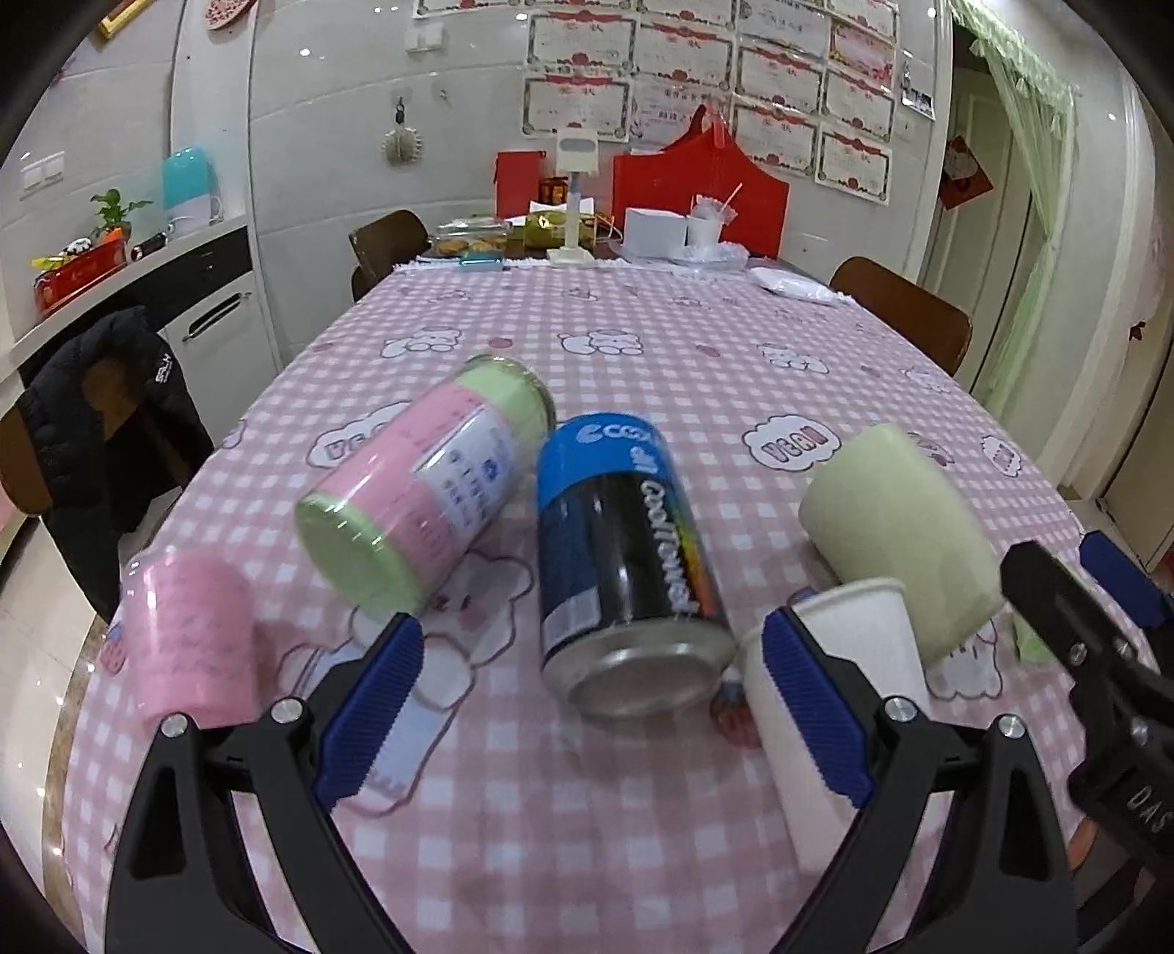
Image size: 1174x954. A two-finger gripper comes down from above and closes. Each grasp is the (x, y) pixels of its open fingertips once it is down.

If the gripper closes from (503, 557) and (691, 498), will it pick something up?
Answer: Yes

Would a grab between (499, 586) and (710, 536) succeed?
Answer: Yes

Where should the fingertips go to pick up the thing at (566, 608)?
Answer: [[503, 568], [708, 546]]

